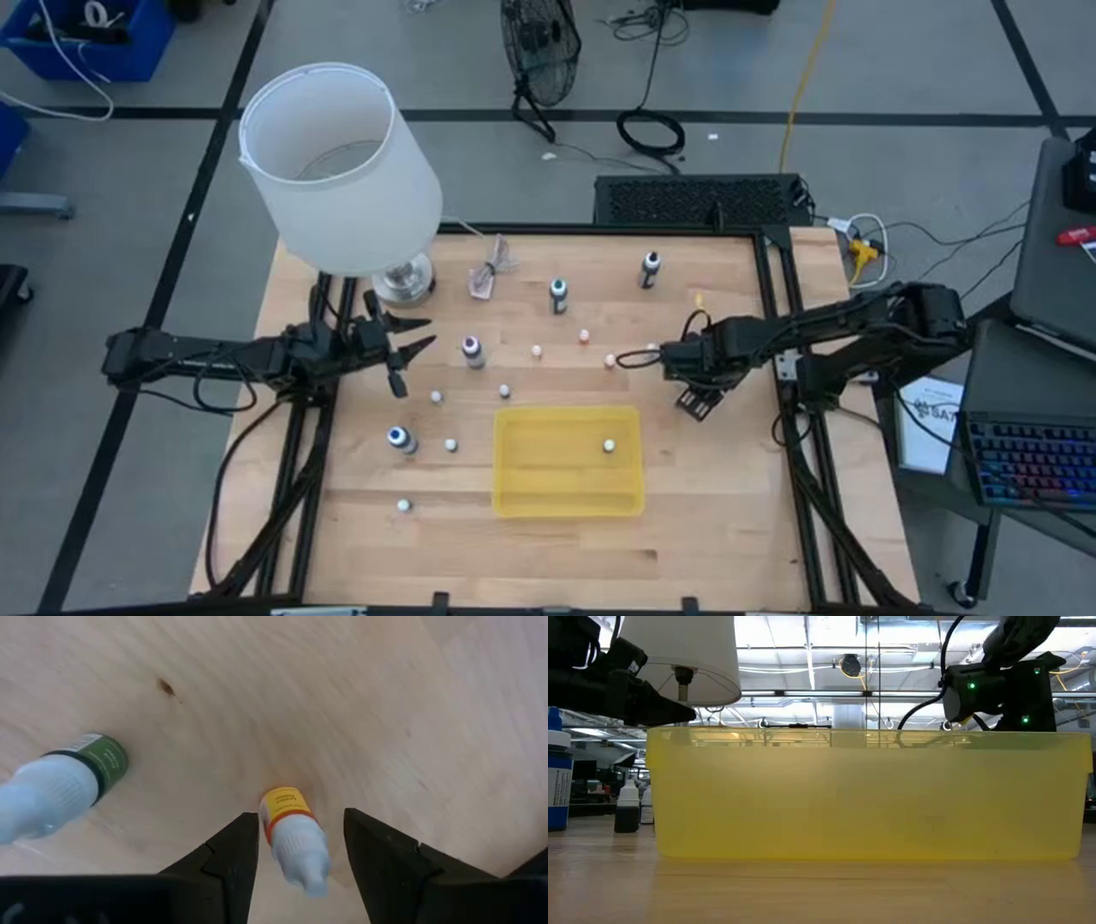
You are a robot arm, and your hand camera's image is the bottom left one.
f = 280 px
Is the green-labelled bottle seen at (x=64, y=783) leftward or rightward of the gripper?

left

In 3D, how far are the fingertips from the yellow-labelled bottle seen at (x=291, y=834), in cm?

2.7

